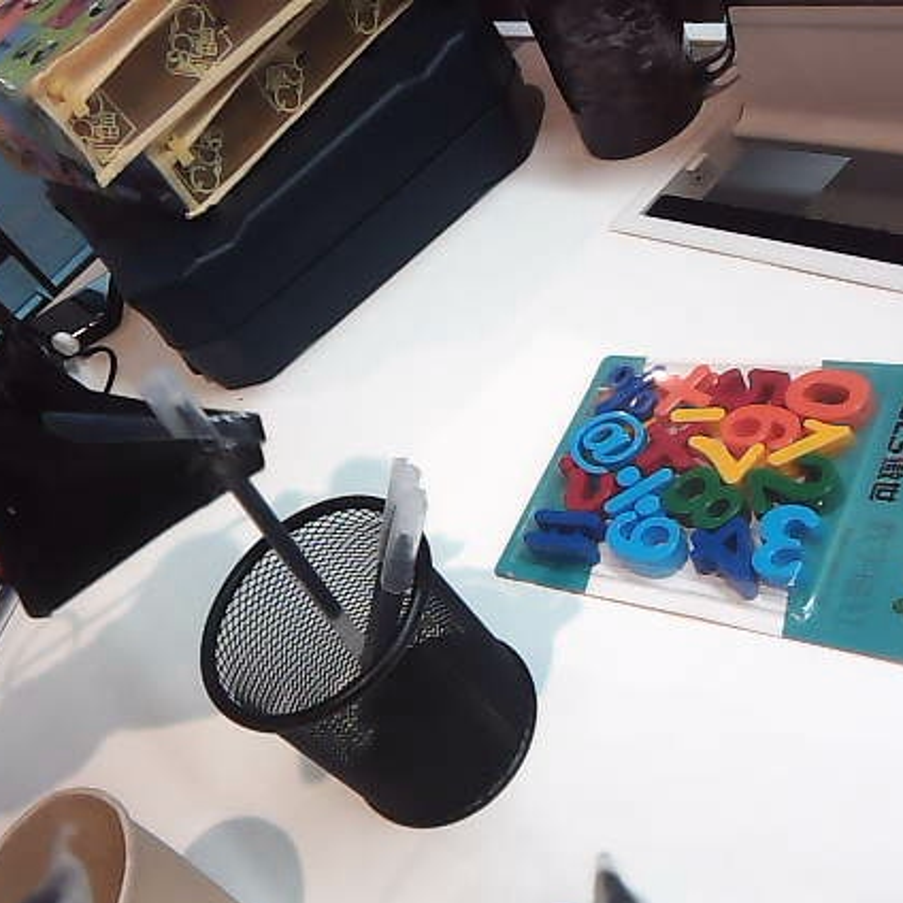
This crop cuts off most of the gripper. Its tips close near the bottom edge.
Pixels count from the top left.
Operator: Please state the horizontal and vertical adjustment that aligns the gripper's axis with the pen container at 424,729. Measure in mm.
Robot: Go 5 millimeters right and 152 millimeters down.
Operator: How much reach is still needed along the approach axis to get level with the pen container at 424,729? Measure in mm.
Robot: Around 176 millimeters forward.
